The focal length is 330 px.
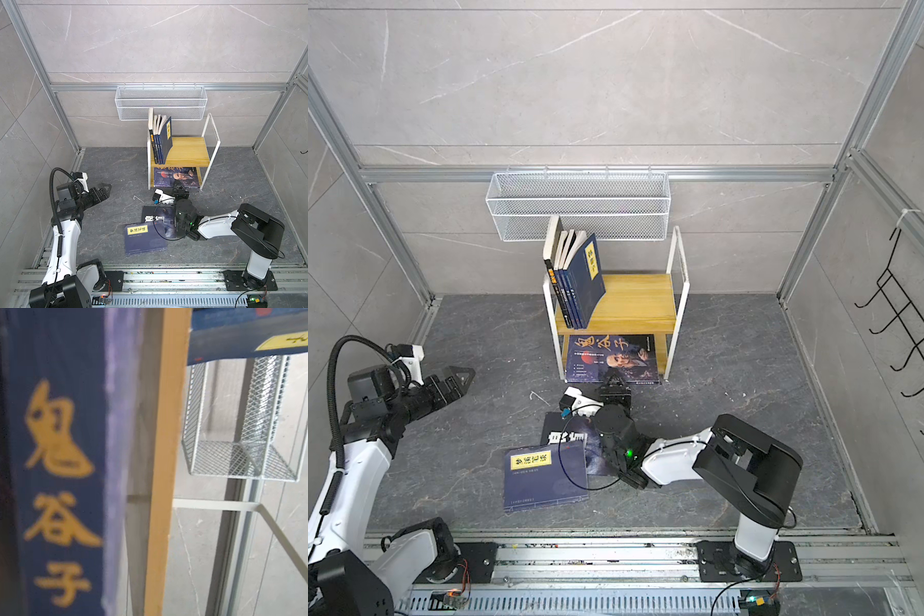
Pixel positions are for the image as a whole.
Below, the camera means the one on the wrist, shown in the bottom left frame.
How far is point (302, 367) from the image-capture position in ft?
1.79

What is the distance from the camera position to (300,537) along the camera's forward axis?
0.69m

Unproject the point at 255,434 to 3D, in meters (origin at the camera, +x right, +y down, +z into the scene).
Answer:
(0.147, -0.041, 0.560)

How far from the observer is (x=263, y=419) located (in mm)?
549

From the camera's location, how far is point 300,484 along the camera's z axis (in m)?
0.64

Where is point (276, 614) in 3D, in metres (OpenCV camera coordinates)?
(0.229, 0.281, 0.762)

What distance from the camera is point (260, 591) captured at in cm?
73.0

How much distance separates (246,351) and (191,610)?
59.4 cm

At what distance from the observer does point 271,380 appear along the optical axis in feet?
1.72

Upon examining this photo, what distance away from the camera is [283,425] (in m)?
0.58

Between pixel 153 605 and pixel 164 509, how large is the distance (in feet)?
0.20

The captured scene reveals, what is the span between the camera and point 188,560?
682 mm

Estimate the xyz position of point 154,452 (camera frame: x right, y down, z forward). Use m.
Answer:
(-0.001, -0.004, 0.163)

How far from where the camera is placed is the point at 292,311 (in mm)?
154

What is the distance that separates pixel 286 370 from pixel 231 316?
0.41 metres

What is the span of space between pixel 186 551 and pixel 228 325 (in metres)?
0.56
